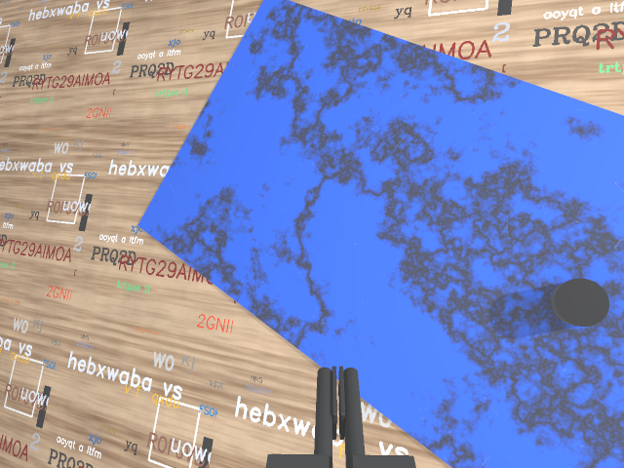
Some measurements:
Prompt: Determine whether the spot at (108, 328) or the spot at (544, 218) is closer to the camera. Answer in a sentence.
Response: In this photo, of the spot at (108, 328) and the spot at (544, 218), the one closer to the camera is the spot at (544, 218).

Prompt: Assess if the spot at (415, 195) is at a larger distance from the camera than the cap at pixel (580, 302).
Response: yes

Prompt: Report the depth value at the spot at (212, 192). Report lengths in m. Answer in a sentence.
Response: The camera sees the spot at (212, 192) at a depth of 0.490 m.

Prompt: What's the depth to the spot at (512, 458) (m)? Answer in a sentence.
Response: From the viewpoint of this photo, the spot at (512, 458) is 0.327 m away.

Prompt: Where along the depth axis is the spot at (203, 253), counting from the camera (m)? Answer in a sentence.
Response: Measured from the camera, the spot at (203, 253) is 0.480 m away.

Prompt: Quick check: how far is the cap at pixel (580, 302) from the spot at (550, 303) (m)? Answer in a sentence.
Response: Going straight from the cap at pixel (580, 302) to the spot at (550, 303) covers 0.031 m.

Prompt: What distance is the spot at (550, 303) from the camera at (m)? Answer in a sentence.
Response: The distance between the lens and the spot at (550, 303) is 0.334 m.

